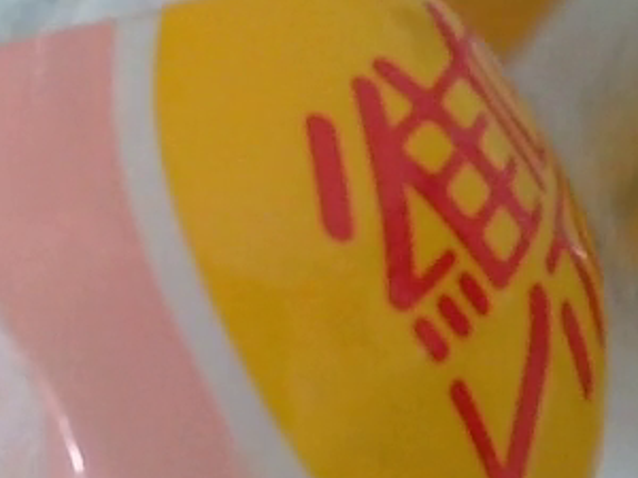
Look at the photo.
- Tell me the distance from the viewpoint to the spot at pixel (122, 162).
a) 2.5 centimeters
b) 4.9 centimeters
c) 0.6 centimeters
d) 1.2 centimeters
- b)
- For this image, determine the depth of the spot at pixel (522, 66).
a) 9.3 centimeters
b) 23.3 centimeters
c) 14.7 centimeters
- c)
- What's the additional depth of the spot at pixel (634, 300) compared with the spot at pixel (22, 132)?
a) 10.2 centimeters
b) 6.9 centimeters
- a)
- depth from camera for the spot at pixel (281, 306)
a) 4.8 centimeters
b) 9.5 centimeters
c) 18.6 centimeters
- a)
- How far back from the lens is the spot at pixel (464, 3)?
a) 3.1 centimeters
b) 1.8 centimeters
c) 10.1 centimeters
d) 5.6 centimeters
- c)
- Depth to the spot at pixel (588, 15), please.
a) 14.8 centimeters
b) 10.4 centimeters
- a)
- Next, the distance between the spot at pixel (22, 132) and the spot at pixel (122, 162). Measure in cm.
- 0.6 centimeters
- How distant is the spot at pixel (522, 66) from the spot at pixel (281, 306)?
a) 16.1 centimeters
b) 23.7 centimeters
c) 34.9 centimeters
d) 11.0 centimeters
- d)
